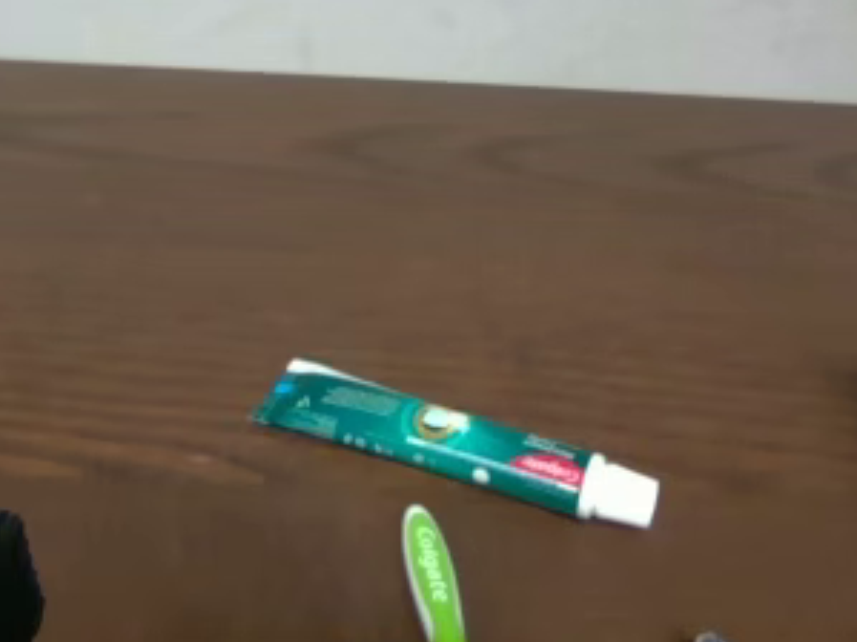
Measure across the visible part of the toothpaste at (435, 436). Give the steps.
True size ~ 14.0 cm
Opposite edges: (276, 389), (655, 502)
Size in the image = sqrt((655 - 276)**2 + (502 - 389)**2) = 395 px
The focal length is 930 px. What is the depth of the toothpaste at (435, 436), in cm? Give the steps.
Distance = focal length * true size / size in the image = 930 * 14.0 / 395 = 33.0 cm
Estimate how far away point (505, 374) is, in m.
0.373
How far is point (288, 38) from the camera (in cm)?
60.0
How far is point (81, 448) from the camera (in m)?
0.324
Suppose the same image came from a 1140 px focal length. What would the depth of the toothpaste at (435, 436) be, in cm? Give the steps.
Distance = focal length * true size / size in the image = 1140 * 14.0 / 395 = 40.4 cm
